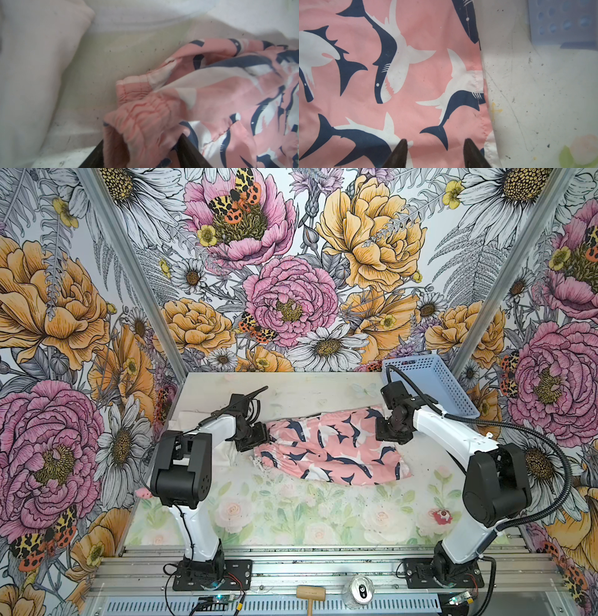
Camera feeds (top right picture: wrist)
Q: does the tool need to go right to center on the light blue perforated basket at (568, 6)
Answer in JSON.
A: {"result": true}
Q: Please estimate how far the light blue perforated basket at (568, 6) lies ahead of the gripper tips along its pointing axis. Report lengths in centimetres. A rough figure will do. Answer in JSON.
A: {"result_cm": 5}
